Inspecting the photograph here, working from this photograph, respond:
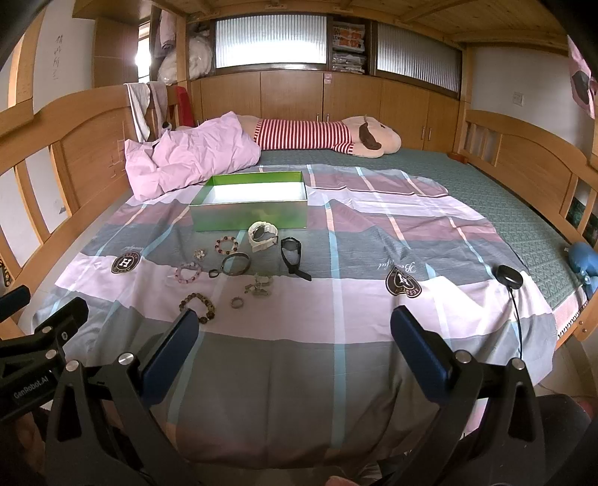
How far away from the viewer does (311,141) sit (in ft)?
3.708

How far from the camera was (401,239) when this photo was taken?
0.503m

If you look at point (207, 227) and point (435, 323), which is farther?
point (207, 227)

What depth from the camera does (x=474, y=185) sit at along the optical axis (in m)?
0.888

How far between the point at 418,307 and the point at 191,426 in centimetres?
38.2

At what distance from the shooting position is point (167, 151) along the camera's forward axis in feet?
2.389

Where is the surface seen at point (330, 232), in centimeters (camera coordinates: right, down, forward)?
(8.1, -2.5, 52.5)

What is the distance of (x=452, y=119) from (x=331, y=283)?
1.694m

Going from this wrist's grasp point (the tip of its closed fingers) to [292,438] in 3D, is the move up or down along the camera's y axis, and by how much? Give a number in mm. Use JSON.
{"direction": "down", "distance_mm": 185}

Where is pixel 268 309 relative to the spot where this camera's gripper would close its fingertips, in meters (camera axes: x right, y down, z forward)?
(-0.044, 0.068, 0.223)

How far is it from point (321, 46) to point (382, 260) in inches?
55.64

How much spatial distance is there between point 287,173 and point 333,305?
0.436 metres

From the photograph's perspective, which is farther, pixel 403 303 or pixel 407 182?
pixel 407 182

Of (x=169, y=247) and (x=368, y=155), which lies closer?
(x=169, y=247)

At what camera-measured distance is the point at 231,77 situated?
43.08 inches

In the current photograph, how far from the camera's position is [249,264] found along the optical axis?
43.7cm

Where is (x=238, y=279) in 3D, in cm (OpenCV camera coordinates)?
(-10.3, 6.5, 40.5)

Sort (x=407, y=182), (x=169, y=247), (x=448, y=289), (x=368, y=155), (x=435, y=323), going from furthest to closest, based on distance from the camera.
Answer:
(x=368, y=155) → (x=407, y=182) → (x=169, y=247) → (x=448, y=289) → (x=435, y=323)

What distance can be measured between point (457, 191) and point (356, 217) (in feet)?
2.046

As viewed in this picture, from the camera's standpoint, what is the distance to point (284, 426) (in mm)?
204

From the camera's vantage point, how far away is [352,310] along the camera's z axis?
1.141 ft

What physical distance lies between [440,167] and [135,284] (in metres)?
1.412

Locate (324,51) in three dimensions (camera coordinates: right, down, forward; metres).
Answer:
(0.186, -1.212, 1.073)

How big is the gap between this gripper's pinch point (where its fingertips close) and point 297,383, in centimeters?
18.7

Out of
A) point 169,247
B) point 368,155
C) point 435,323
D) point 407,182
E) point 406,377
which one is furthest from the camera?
point 368,155

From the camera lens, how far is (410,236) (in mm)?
510

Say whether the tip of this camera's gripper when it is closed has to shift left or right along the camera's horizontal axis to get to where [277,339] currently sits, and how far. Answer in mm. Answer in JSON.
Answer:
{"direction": "left", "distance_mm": 27}
